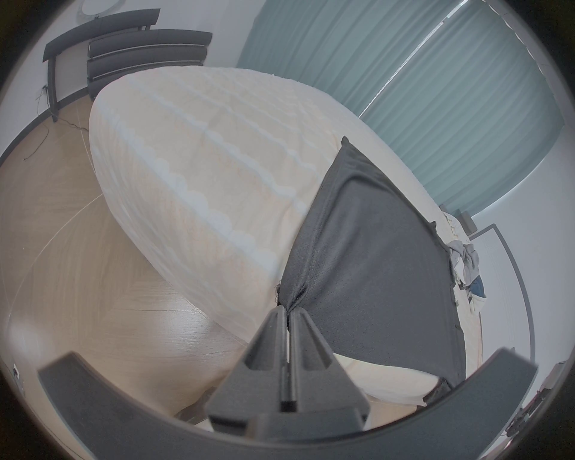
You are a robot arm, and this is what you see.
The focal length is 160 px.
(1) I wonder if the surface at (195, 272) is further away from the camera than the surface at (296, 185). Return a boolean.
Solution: false
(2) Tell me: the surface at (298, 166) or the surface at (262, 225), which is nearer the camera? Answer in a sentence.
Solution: The closer one is the surface at (262, 225).
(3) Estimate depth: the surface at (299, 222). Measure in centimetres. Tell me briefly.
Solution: Somewhere near 16.1 centimetres.
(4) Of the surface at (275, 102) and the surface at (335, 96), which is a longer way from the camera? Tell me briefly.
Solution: The surface at (335, 96).
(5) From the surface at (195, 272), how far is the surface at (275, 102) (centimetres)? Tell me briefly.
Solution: 39.8 centimetres
